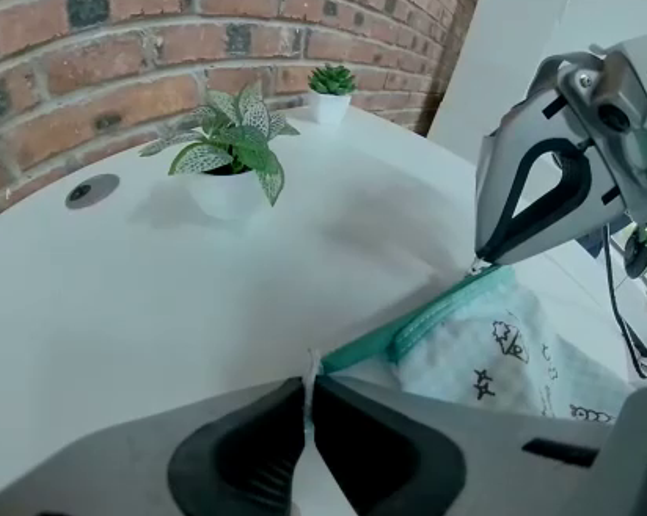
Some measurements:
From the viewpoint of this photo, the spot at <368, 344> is 11 cm away.
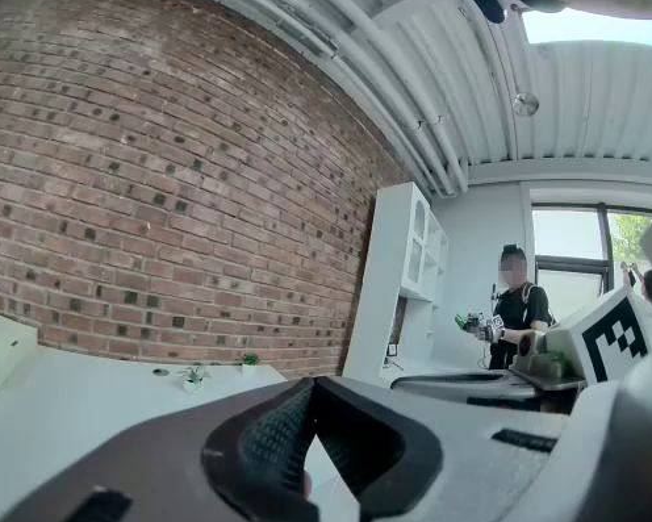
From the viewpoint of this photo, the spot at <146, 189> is 53 cm away.
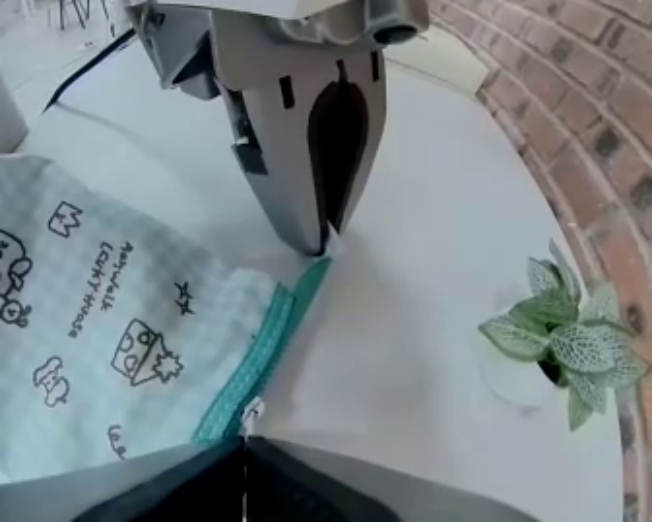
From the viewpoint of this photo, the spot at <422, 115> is 39 cm away.
